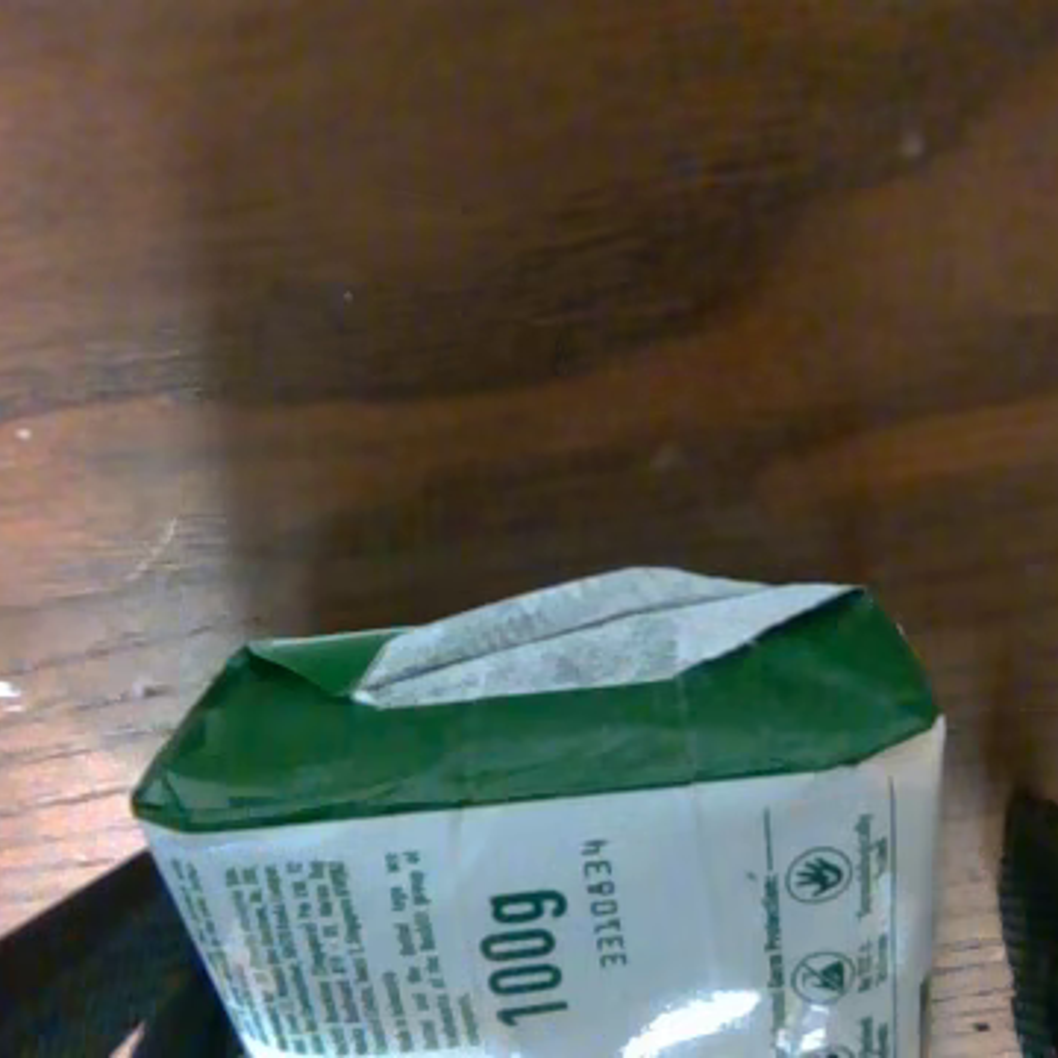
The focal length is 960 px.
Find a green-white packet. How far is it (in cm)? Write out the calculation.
Location: (542, 824)
Endpoints: (136, 814), (936, 814)
Span in pixels = 936 - 136 = 800 px
Real span ≈ 5.1 cm
Distance from the camera = focal length * real span / span in pixels = 960 * 5.1 / 800 = 6.1 cm
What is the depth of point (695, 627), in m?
0.07
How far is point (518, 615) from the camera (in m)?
0.07
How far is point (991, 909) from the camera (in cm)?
9.9
